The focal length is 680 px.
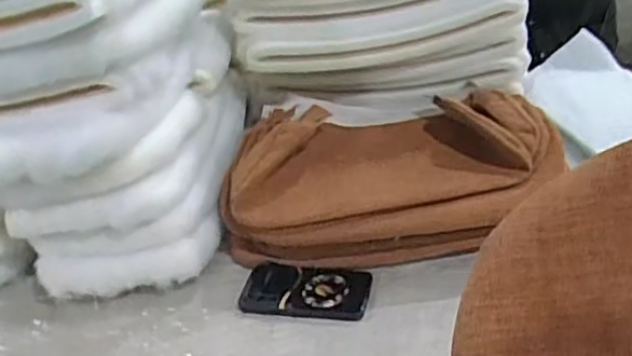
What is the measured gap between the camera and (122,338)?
2.951 ft

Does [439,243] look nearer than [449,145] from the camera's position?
Yes

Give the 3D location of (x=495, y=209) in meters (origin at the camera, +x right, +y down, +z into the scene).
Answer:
(0.236, 0.042, 0.874)

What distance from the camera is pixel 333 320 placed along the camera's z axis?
86.0cm

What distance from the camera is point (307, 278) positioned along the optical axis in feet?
3.055

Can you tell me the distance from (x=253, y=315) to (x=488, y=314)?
2.026 feet

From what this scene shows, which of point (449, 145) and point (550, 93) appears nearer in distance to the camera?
point (449, 145)

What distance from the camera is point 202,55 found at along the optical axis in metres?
1.073

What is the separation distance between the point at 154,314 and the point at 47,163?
0.238 m

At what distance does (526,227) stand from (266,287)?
645mm

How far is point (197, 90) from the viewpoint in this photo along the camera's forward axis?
3.411 ft

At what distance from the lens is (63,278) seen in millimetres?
917

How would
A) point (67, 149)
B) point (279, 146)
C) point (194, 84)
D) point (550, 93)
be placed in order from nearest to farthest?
1. point (67, 149)
2. point (279, 146)
3. point (194, 84)
4. point (550, 93)

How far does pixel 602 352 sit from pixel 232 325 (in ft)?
2.189

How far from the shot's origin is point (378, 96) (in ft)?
3.866

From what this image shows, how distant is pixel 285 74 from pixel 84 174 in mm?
419

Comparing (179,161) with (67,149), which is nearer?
(67,149)

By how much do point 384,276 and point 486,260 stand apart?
0.604m

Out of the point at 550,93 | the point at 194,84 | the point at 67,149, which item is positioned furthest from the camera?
the point at 550,93

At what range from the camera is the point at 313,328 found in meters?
0.857

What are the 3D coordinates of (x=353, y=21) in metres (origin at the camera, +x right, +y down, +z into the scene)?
(0.060, -0.248, 1.075)

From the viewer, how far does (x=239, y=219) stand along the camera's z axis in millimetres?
904

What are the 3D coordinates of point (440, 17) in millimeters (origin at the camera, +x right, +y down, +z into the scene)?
(199, -254, 1067)
